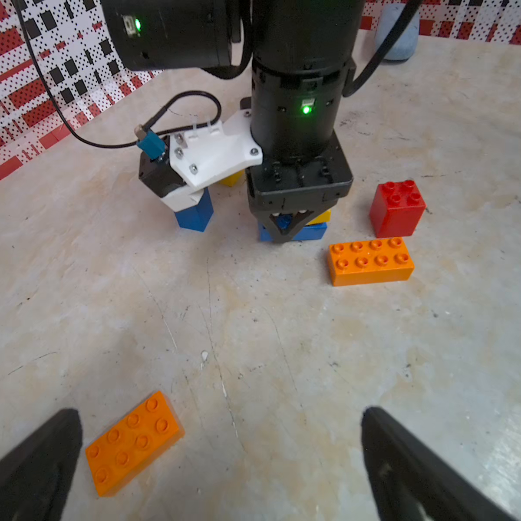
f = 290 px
Q: Someone ordered these by distance from the lens, farthest first: the lego @ (127, 447), then the blue brick @ (194, 218). Is that wrong or correct?
a: correct
b: wrong
A: b
Q: Counting everything to the gripper's right as seen by the camera, is the lego @ (127, 447) one of the things counted?
a: no
b: yes
A: a
